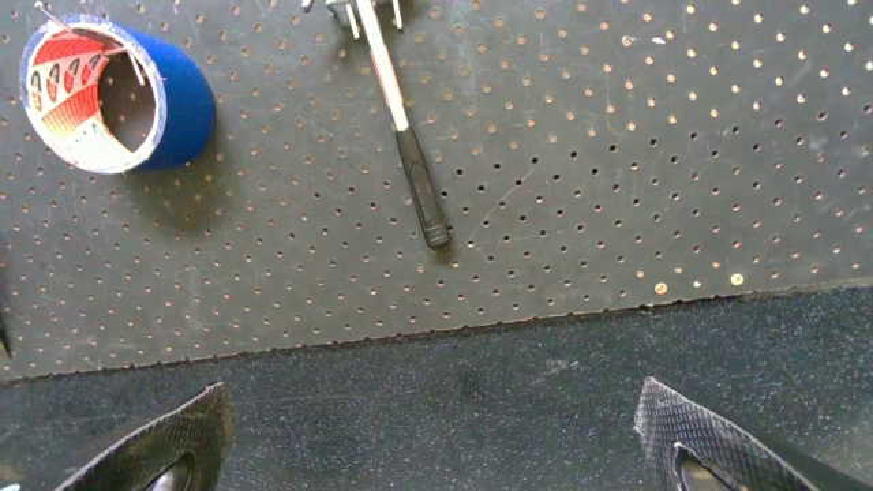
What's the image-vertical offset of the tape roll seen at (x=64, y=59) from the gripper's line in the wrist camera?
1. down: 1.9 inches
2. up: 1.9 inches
2

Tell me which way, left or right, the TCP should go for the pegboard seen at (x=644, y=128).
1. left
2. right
2

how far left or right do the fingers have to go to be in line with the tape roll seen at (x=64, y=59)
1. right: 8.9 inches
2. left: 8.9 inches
2

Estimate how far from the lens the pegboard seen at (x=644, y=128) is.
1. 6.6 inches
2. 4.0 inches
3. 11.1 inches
3

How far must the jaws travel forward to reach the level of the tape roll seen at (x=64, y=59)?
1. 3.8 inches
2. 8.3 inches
2

